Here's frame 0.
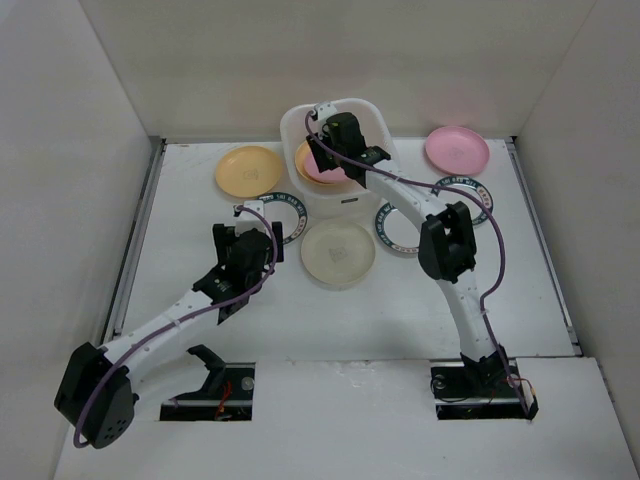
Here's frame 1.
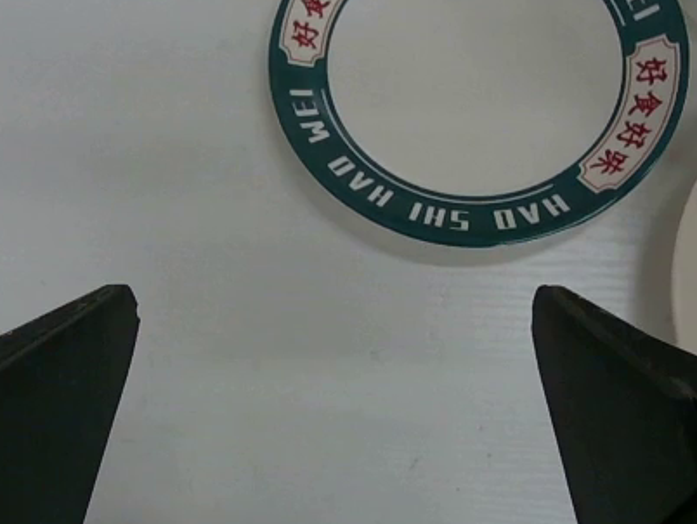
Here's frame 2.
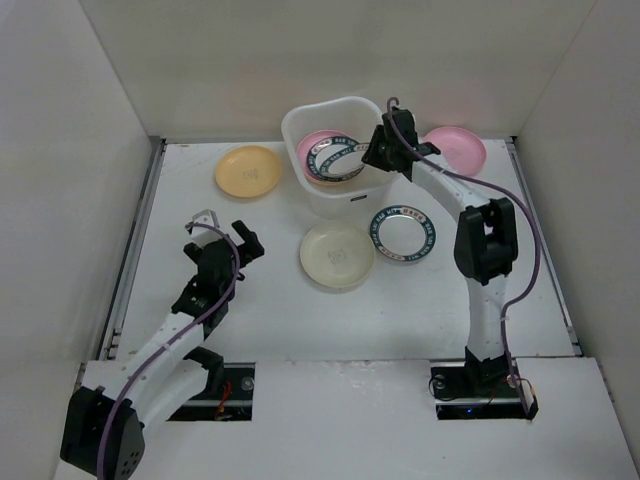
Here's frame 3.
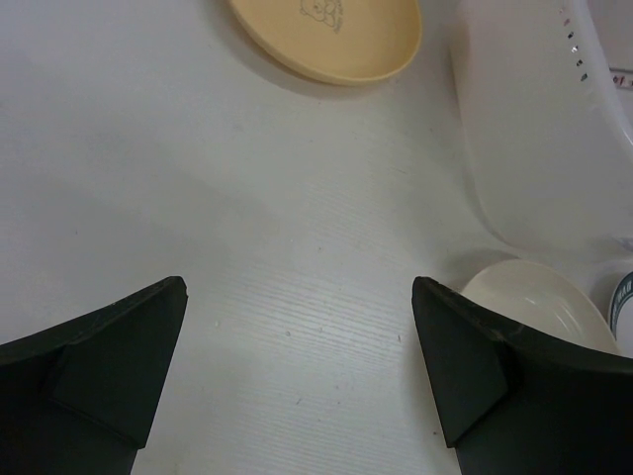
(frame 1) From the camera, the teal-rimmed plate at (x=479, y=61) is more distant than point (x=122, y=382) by 6.3 in.
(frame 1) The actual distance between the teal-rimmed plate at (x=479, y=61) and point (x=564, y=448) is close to 8.5 in.
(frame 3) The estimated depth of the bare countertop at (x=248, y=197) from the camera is 11.3 in.
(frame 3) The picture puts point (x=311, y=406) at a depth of 10.2 in.
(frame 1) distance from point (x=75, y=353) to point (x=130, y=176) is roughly 8.2 in
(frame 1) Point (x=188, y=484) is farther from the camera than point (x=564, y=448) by 5.8 in.
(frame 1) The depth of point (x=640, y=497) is 3.7 in.
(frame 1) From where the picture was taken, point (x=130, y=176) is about 12.3 in away.
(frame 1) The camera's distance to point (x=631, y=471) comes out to 3.8 in.
